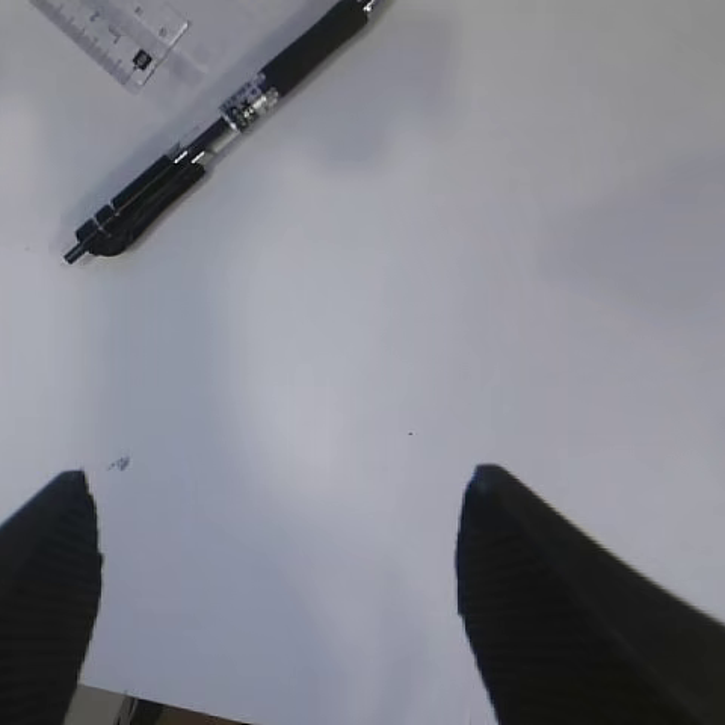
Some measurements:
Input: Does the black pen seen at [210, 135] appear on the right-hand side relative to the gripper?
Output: Nope.
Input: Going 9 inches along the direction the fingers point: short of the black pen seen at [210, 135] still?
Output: Nope.
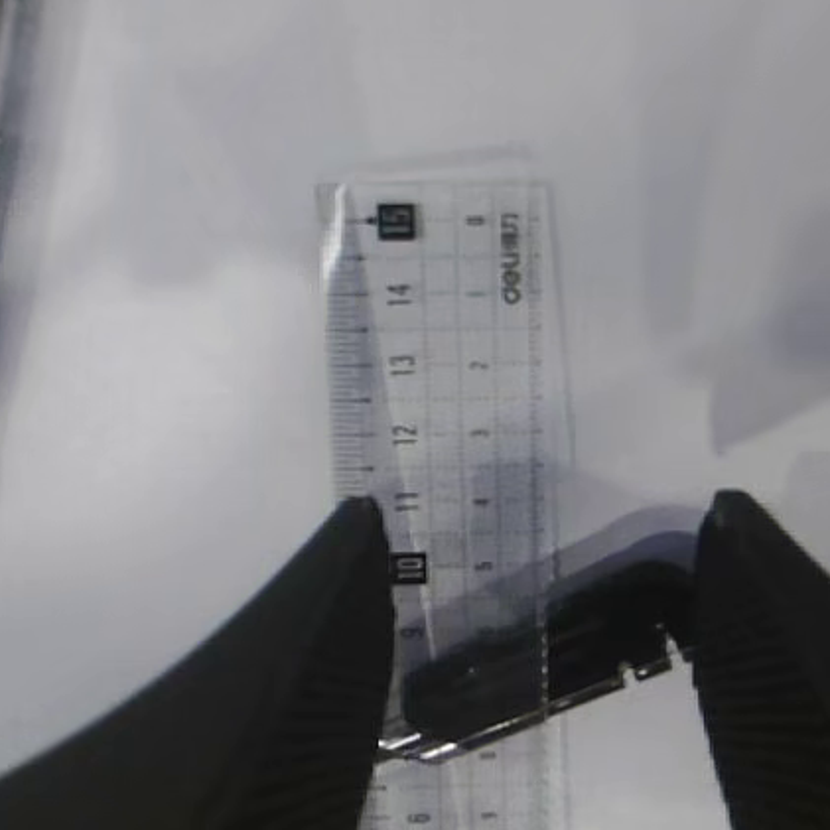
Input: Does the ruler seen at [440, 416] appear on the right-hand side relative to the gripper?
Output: Nope.
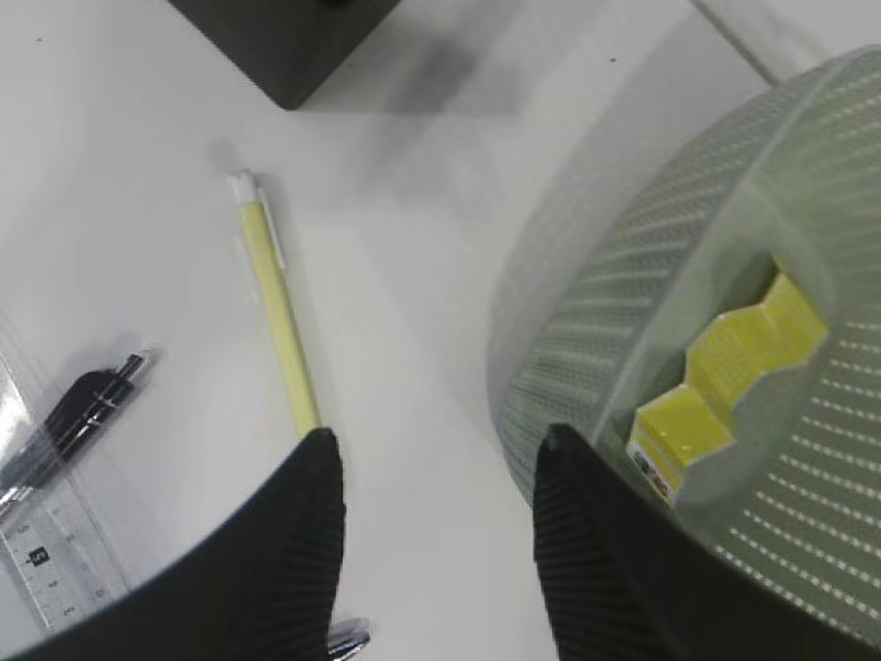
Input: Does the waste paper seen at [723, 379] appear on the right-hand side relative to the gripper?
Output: Yep.
